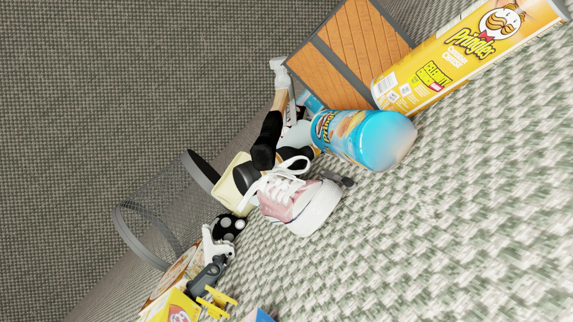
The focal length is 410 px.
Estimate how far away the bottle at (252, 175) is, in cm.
73.2
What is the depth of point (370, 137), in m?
0.522
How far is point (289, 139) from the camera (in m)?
0.778
